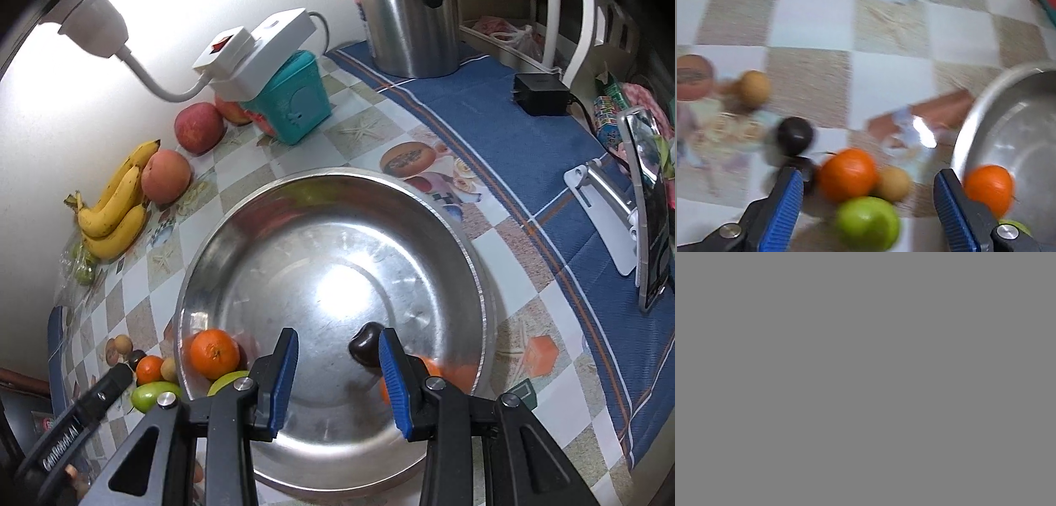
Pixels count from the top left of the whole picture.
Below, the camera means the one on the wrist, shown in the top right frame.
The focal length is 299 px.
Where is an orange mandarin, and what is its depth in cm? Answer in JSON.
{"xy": [848, 173], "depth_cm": 16.4}
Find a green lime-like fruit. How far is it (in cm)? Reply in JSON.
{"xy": [868, 225], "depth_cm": 14.0}
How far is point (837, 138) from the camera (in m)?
0.205
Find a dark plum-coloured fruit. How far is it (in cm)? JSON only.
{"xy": [794, 135], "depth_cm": 18.1}
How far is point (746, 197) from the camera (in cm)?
18.0
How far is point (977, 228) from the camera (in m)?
0.078
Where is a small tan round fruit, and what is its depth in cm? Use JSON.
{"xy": [892, 183], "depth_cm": 17.6}
